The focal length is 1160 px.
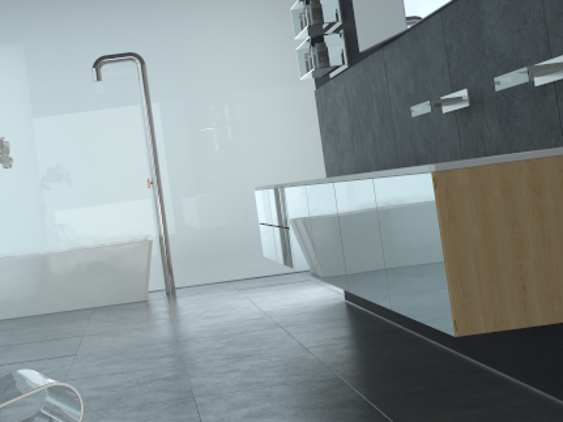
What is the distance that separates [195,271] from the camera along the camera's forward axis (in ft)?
45.9

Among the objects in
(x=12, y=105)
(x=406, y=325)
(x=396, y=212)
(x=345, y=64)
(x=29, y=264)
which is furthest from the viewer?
(x=12, y=105)

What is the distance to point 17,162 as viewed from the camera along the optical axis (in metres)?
13.7

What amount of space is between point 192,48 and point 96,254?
2929 mm

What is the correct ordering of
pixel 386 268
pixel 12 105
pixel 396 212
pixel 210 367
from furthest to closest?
pixel 12 105 > pixel 210 367 > pixel 386 268 > pixel 396 212

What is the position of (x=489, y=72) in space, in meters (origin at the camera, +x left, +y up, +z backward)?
(-0.95, 0.64, -5.41)

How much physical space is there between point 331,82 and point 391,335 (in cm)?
242

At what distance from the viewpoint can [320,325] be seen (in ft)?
28.8

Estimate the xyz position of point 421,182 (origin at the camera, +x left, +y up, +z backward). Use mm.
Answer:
(-463, 99, -3954)

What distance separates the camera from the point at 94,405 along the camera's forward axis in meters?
6.43

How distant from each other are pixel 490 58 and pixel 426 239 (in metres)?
1.64

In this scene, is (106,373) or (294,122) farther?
(294,122)

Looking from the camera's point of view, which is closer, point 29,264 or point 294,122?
point 29,264

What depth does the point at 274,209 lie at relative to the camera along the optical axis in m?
8.15

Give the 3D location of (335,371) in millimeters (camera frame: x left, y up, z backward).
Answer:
(-292, -898, -6652)

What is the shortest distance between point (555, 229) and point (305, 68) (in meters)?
5.59

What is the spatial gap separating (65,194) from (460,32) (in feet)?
28.8

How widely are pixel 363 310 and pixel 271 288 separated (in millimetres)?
3153

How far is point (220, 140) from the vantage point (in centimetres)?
1401

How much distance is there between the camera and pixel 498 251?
3831mm

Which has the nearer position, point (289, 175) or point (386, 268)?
point (386, 268)

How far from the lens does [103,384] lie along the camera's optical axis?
7.14 meters

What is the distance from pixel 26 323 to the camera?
11822mm
